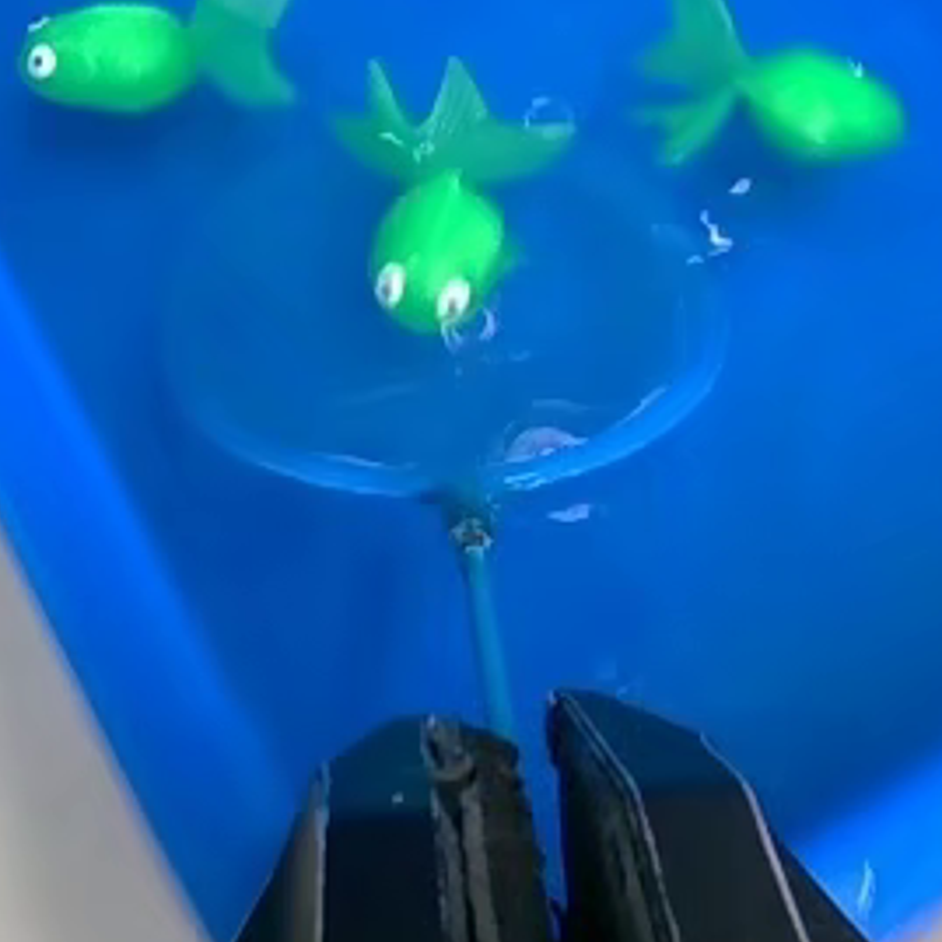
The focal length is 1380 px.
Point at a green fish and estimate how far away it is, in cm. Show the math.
Pixel: (821, 110)
Opposite edges: (642, 63), (859, 63)
Size in pixels = 859 - 642 = 217 px
Real size ≈ 2.9 cm
Depth = focal length * real size / size in pixels = 1380 * 2.9 / 217 = 18.4 cm
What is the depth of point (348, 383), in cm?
16.1
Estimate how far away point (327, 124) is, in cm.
17.7
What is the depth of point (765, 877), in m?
0.070
